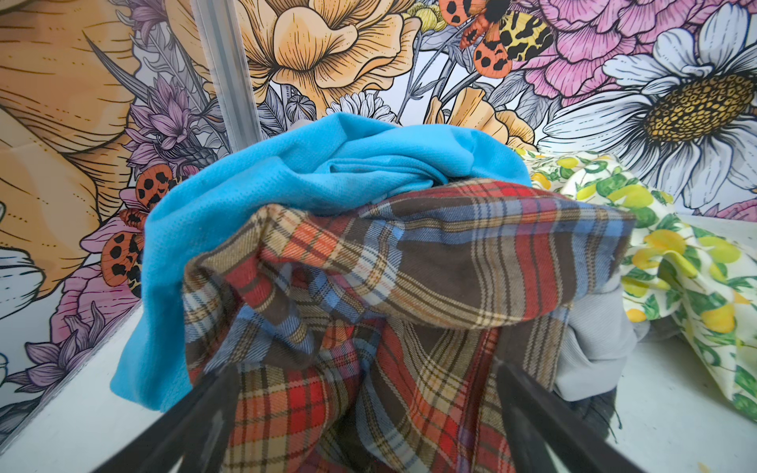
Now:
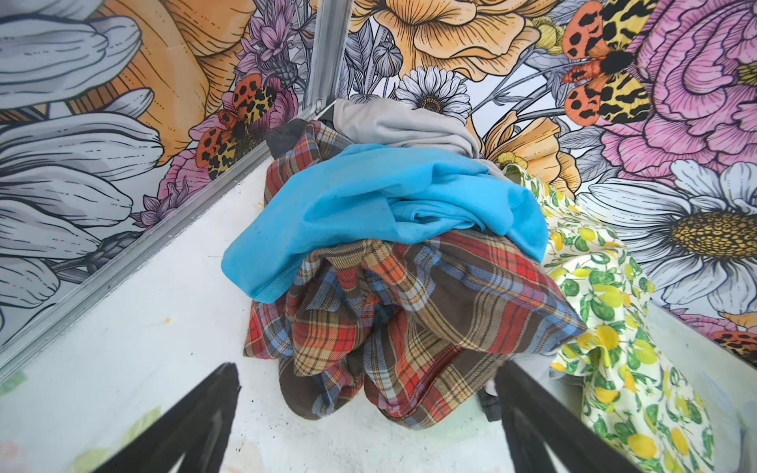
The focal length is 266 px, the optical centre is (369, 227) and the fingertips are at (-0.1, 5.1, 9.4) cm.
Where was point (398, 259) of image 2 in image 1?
[322, 226]
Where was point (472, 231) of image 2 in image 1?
[432, 187]
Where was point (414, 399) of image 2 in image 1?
[463, 461]
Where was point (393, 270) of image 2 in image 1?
[316, 240]
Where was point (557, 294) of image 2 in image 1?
[570, 200]
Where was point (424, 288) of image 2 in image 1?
[384, 258]
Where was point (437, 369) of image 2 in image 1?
[477, 393]
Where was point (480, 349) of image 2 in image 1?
[512, 318]
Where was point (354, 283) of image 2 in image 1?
[266, 289]
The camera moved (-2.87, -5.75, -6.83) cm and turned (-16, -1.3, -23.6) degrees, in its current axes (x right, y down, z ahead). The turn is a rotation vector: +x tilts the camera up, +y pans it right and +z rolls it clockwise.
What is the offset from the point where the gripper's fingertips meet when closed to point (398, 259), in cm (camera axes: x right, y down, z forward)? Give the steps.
Same point in image 1: (322, 226)
Lens distortion: small
Without the rotation = (322, 226) rotated by (16, 1.3, 23.6) degrees = (346, 133)
Disparity in y = 133 - 259 = -126 px
Pixels from centre = 133 - 227 = -94 px
Depth = (focal length * move down - pixels from centre * move ahead) / disparity = (266 * (-5.75) - (-94) * (-6.83)) / (-126) = (-1529.5 - 642.02) / (-126) = -2171.52 / (-126) = 17.2 cm
Right of the camera ≈ 1.9 cm
Down from the camera ≈ 1.9 cm
Offset = (right, down, depth) - fingertips = (1.9, 1.9, 17.2) - (-0.1, 5.1, 9.4) = (2.0, -3.2, 7.8) cm
Between the fingers? no
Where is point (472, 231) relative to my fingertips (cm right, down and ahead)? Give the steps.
Same point in image 1: (432, 187)
Lens distortion: small
Without the rotation = (432, 187) rotated by (16, 1.3, 23.6) degrees = (470, 141)
Disparity in y = 141 - 231 = -90 px
Pixels from centre = 141 - 227 = -86 px
Depth = (focal length * move down - pixels from centre * move ahead) / disparity = (266 * (-5.75) - (-86) * (-6.83)) / (-90) = (-1529.5 - 587.38) / (-90) = -2116.88 / (-90) = 23.5 cm
Right of the camera = (x - centre x) * depth / focal length = (472 - 369) * 23.5 / 266 = 9.1 cm
Down from the camera = (y - centre y) * depth / focal length = (231 - 227) * 23.5 / 266 = 0.4 cm
Offset = (right, down, depth) - fingertips = (9.1, 0.4, 23.5) - (-0.1, 5.1, 9.4) = (9.2, -4.7, 14.1) cm
Between the fingers? no
